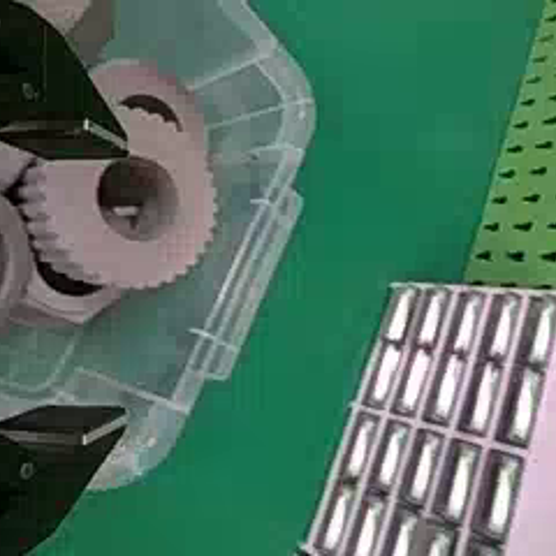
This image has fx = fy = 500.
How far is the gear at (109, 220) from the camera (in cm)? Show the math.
Actual size ≈ 11.3 cm
Edge pixels: (51, 263), (201, 153)
Size in pixels = sqrt((201 - 51)^2 + (263 - 153)^2) = 186 px
Distance from the camera = focal length * actual size / size in pixels = 500 * 11.3 / 186 = 30.4 cm
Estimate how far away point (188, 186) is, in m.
0.32
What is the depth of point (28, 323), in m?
0.34
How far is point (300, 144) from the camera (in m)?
0.34
